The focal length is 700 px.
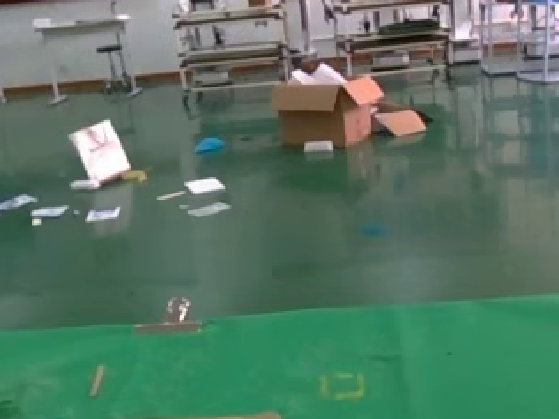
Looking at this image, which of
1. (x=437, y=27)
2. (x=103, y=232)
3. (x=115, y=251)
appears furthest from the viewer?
(x=437, y=27)

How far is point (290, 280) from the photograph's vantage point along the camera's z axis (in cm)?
278.1

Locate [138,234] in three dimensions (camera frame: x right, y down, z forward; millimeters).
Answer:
(-681, 120, 3455)

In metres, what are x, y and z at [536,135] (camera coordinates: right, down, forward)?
(1.727, -0.499, 4.524)

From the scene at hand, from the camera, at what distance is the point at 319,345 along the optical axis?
0.70 meters

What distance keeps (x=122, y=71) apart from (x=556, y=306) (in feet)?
22.21

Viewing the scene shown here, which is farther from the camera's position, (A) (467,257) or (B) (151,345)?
(A) (467,257)

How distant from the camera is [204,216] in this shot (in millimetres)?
3591

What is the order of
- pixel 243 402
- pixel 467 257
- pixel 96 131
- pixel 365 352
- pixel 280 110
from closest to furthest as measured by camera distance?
pixel 243 402, pixel 365 352, pixel 467 257, pixel 96 131, pixel 280 110

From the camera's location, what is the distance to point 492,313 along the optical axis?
28.24 inches

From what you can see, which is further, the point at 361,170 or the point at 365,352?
the point at 361,170

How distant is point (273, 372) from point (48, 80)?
6.99 meters

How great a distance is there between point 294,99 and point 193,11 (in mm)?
2833

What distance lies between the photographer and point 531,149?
4.22m

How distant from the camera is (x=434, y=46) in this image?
6.66 meters

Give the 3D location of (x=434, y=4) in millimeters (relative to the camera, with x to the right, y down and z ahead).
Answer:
(1550, -2054, 6796)

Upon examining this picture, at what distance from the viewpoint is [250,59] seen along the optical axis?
668.7cm

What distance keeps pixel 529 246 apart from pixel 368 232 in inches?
28.35

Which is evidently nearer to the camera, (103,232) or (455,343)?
(455,343)

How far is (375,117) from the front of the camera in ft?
15.25

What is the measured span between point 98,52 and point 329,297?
5.23 meters

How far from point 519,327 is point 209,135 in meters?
4.73

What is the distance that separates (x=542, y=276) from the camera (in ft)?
8.55
